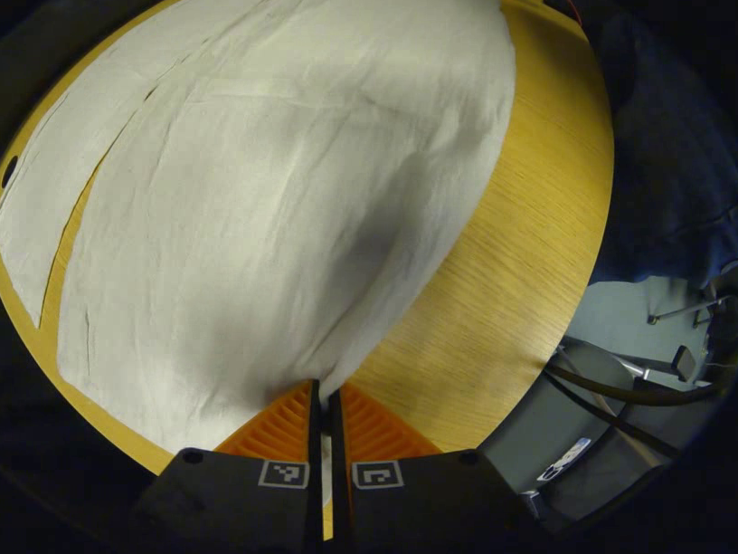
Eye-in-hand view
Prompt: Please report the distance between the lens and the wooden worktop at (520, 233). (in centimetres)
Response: 12.7 cm.

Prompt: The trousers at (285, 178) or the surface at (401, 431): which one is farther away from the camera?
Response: The trousers at (285, 178).

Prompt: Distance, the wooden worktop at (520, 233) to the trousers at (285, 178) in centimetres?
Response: 11.7 cm.

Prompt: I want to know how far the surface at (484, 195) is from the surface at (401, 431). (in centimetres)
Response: 12.0 cm.

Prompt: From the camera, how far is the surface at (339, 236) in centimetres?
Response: 12.7 cm.

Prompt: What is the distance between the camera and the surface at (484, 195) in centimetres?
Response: 12.6 cm.

